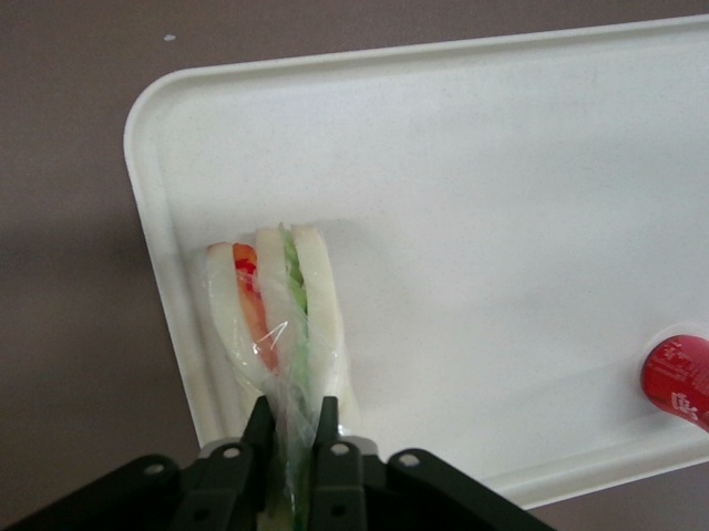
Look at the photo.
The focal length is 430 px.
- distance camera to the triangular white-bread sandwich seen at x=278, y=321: 16.4 cm
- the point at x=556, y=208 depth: 23.2 cm
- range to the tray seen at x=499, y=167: 22.2 cm
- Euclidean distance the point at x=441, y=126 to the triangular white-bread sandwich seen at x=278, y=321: 12.6 cm
